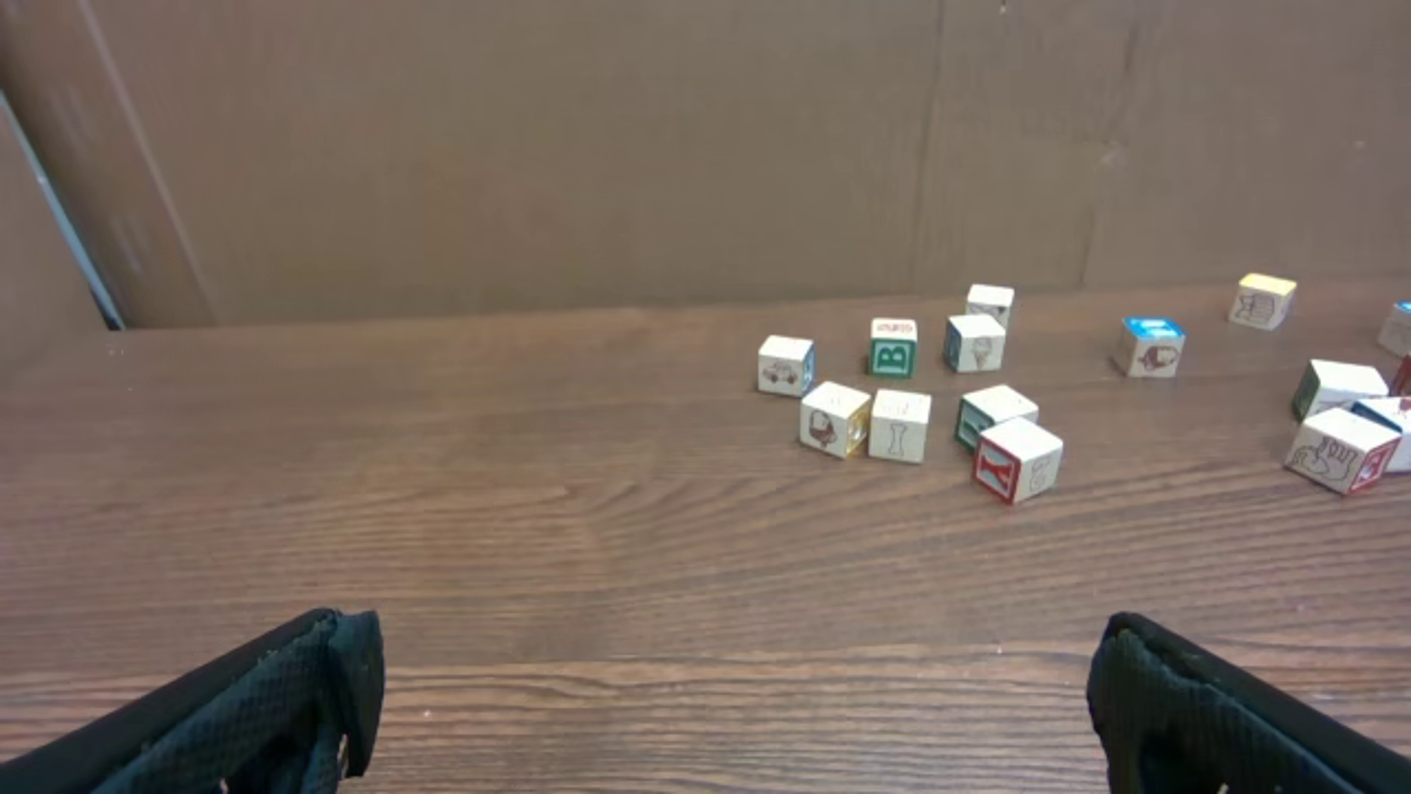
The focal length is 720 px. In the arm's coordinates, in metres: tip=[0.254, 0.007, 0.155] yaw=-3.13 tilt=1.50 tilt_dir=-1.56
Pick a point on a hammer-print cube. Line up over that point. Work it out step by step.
Hammer-print cube: pixel (894, 331)
Where the gripper would land: below the picture
Offset right in the picture ≈ 0.122 m
Offset up in the picture ≈ 0.372 m
Picture right, in the arm's axes = (cos(yaw), sin(yaw)) = (cos(-3.13), sin(-3.13)) = (-1.000, -0.012)
Picture up, in the arm's axes = (-sin(yaw), cos(yaw)) = (0.012, -1.000)
Move = offset right × picture right + offset up × picture up = 0.122 × (-1.000, -0.012) + 0.372 × (0.012, -1.000) = (-0.118, -0.373) m
New position = tip + move = (0.254, 0.007) + (-0.118, -0.373) = (0.136, -0.366) m
Length of the move = √((-0.118)² + (-0.373)²) = 0.391 m
Lined up to begin with (within 0.02 m)? 0.391 ≥ 0.02, so no
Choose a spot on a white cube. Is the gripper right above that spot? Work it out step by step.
White cube: pixel (834, 411)
Where the gripper would land: below the picture
Offset right in the picture ≈ 0.068 m
Offset up in the picture ≈ 0.279 m
Picture right, in the arm's axes = (cos(yaw), sin(yaw)) = (cos(-3.13), sin(-3.13)) = (-1.000, -0.012)
Picture up, in the arm's axes = (-sin(yaw), cos(yaw)) = (0.012, -1.000)
Move = offset right × picture right + offset up × picture up = 0.068 × (-1.000, -0.012) + 0.279 × (0.012, -1.000) = (-0.065, -0.280) m
New position = tip + move = (0.254, 0.007) + (-0.065, -0.280) = (0.189, -0.273) m
Length of the move = √((-0.065)² + (-0.280)²) = 0.287 m
Lined up (within 0.02 m)? 0.287 ≥ 0.02, so no
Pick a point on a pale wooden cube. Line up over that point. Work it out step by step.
Pale wooden cube: pixel (1345, 444)
Where the gripper would land: below the picture
Offset right in the picture ≈ 0.316 m
Offset up in the picture ≈ 0.228 m
Picture right, in the arm's axes = (cos(yaw), sin(yaw)) = (cos(-3.13), sin(-3.13)) = (-1.000, -0.012)
Picture up, in the arm's axes = (-sin(yaw), cos(yaw)) = (0.012, -1.000)
Move = offset right × picture right + offset up × picture up = 0.316 × (-1.000, -0.012) + 0.228 × (0.012, -1.000) = (-0.313, -0.232) m
New position = tip + move = (0.254, 0.007) + (-0.313, -0.232) = (-0.059, -0.225) m
Length of the move = √((-0.313)² + (-0.232)²) = 0.390 m
Lined up to begin with (within 0.02 m)? 0.390 ≥ 0.02, so no
